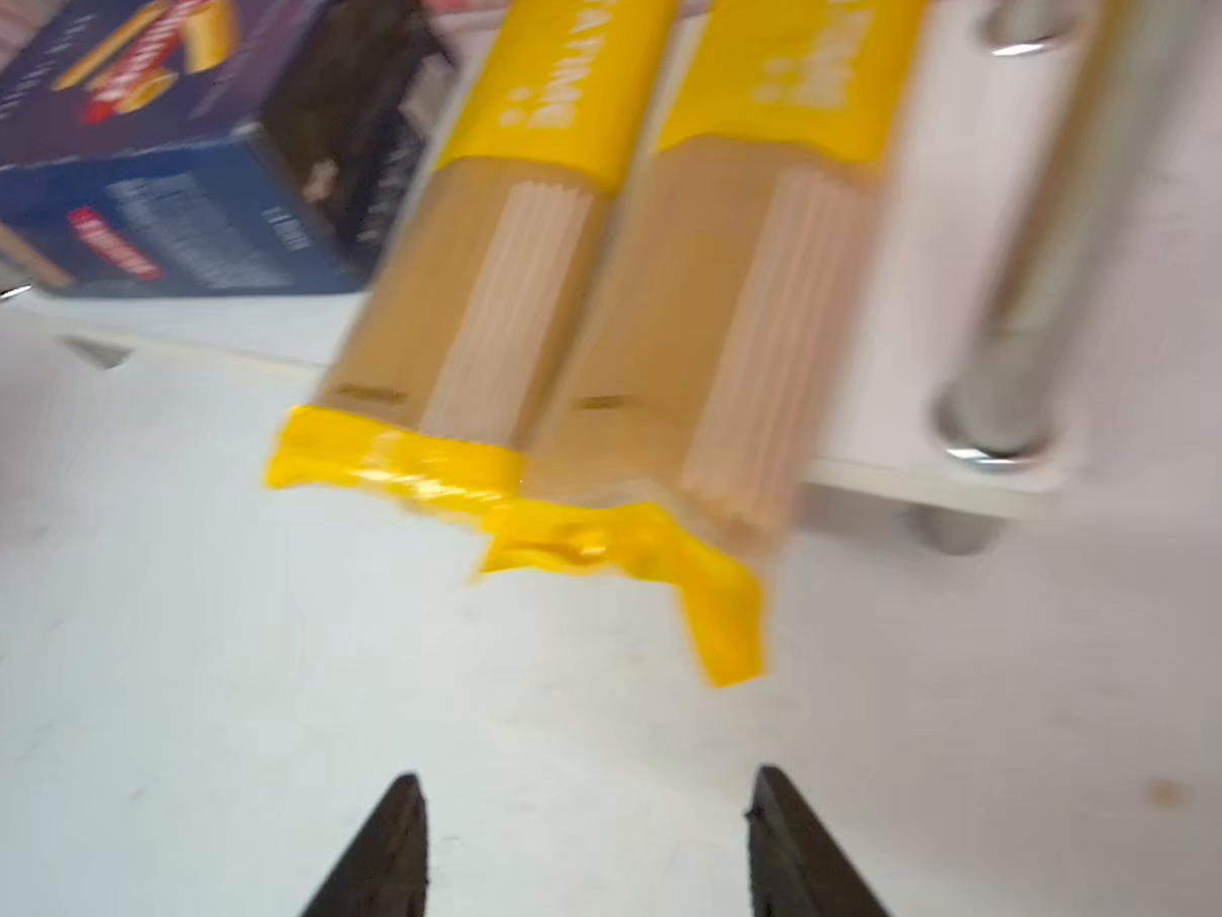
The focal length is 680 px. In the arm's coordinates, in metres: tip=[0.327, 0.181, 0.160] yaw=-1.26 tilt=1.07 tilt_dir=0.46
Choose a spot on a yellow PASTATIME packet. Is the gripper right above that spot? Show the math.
Yellow PASTATIME packet: at (558, 101)
Going straight down, the gripper lands at: (698, 856)
Error right in the picture ~ -0.016 m
Error up in the picture ~ 0.231 m
Picture right, in the arm's axes = (cos(yaw), sin(yaw)) = (cos(-1.26), sin(-1.26)) = (0.306, -0.952)
Picture up, in the arm's axes = (-sin(yaw), cos(yaw)) = (0.952, 0.306)
Move = error right * picture right + error up * picture up = -0.016 * (0.306, -0.952) + 0.231 * (0.952, 0.306) = (0.215, 0.086) m
Goal = tip + move = (0.327, 0.181) + (0.215, 0.086) = (0.542, 0.267) m
Length of the move = sqrt(0.215**2 + 0.086**2) = 0.232 m
Lined up (within 0.02 m)? 0.232 >= 0.02, so no
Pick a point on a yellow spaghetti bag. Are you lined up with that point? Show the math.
Yellow spaghetti bag: at (687, 409)
Going straight down, the gripper lands at: (698, 856)
Error right in the picture ~ 0.019 m
Error up in the picture ~ 0.088 m
Picture right, in the arm's axes = (cos(yaw), sin(yaw)) = (cos(-1.26), sin(-1.26)) = (0.306, -0.952)
Picture up, in the arm's axes = (-sin(yaw), cos(yaw)) = (0.952, 0.306)
Move = error right * picture right + error up * picture up = 0.019 * (0.306, -0.952) + 0.088 * (0.952, 0.306) = (0.090, 0.009) m
Goal = tip + move = (0.327, 0.181) + (0.090, 0.009) = (0.417, 0.190) m
Length of the move = sqrt(0.090**2 + 0.009**2) = 0.090 m
Lined up (within 0.02 m)? 0.090 >= 0.02, so no
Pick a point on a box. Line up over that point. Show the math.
Box: at (193, 147)
Going straight down, the gripper lands at: (698, 856)
Error right in the picture ~ -0.133 m
Error up in the picture ~ 0.191 m
Picture right, in the arm's axes = (cos(yaw), sin(yaw)) = (cos(-1.26), sin(-1.26)) = (0.306, -0.952)
Picture up, in the arm's axes = (-sin(yaw), cos(yaw)) = (0.952, 0.306)
Move = error right * picture right + error up * picture up = -0.133 * (0.306, -0.952) + 0.191 * (0.952, 0.306) = (0.141, 0.185) m
Goal = tip + move = (0.327, 0.181) + (0.141, 0.185) = (0.468, 0.366) m
Length of the move = sqrt(0.141**2 + 0.185**2) = 0.233 m
Lined up before the move (within 0.02 m)? 0.233 >= 0.02, so no
